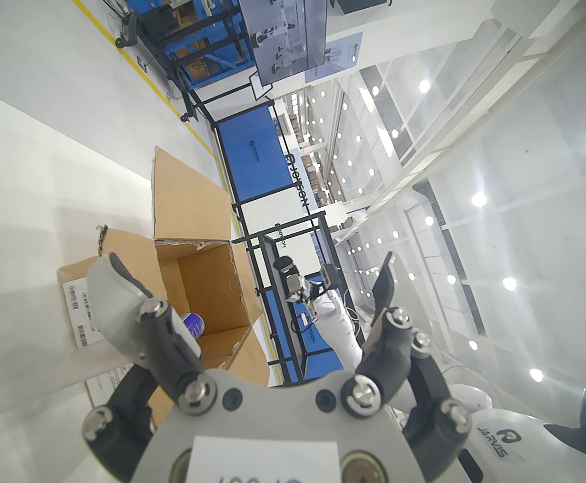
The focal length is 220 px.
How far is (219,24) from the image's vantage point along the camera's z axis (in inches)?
85.96

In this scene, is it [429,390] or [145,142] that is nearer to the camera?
[429,390]

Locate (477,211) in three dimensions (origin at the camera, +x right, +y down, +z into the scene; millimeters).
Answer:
(3704, -637, 3940)

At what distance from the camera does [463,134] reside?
150.84 inches

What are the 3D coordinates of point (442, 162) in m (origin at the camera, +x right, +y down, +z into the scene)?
(3.262, -1.670, 4.245)

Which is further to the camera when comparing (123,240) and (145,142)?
(145,142)

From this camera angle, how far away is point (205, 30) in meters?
2.226

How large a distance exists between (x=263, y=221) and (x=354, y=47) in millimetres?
2845

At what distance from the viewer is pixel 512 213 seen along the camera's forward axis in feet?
11.285

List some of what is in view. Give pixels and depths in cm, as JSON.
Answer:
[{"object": "box", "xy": [202, 283], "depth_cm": 57.2}]

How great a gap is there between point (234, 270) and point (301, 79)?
3.886 metres

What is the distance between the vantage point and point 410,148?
14.367ft

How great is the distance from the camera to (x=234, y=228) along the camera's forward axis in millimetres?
3271

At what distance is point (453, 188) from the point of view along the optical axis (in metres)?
4.244

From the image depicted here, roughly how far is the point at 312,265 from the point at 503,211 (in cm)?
349.7

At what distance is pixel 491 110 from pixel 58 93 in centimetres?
549.5

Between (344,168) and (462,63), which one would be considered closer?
(462,63)

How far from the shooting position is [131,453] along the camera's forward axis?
0.061 m
